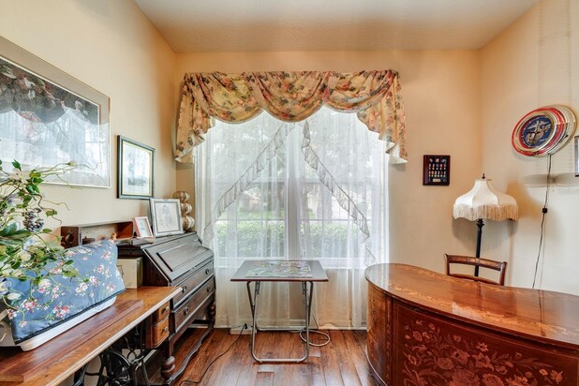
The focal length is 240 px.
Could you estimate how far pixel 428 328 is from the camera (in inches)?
51.4

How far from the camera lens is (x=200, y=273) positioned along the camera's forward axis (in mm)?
2044

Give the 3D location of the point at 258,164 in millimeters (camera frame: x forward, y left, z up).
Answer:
(2397, 316, 290)

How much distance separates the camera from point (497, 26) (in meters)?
2.14

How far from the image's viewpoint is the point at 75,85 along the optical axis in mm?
1388

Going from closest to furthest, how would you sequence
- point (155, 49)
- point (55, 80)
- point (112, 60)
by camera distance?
point (55, 80) → point (112, 60) → point (155, 49)

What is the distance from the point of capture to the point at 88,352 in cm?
92

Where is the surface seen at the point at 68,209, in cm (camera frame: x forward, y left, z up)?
(132, 121, -9)

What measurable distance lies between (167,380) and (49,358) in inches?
37.5

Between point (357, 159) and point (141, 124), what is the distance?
2004mm

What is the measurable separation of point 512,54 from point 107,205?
3573 mm

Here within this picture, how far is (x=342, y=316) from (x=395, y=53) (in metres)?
2.80

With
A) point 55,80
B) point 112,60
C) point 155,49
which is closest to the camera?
point 55,80

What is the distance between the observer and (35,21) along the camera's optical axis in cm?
117

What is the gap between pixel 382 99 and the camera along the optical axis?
7.77 feet

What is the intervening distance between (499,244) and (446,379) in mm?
1611

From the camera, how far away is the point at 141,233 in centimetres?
179

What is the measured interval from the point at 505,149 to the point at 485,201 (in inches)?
25.6

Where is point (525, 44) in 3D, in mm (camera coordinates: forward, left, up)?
(2014, -2036, 1283)

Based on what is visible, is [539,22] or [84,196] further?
[539,22]

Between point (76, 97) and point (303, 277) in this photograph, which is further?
point (303, 277)

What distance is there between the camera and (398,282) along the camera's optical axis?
163cm

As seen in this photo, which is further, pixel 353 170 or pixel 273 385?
pixel 353 170
